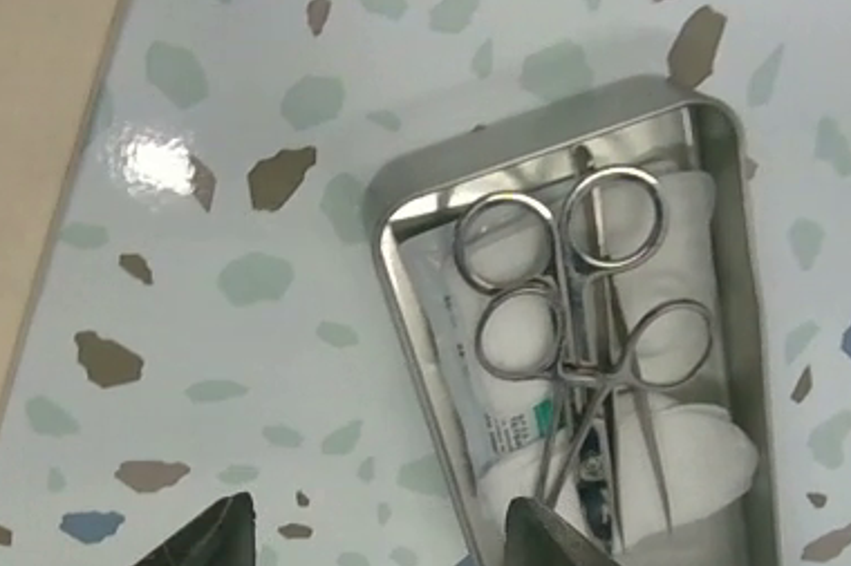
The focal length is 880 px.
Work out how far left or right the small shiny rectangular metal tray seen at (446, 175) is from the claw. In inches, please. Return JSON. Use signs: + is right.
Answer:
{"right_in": 0.6}
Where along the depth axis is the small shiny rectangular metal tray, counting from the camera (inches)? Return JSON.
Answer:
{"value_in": 8.4}
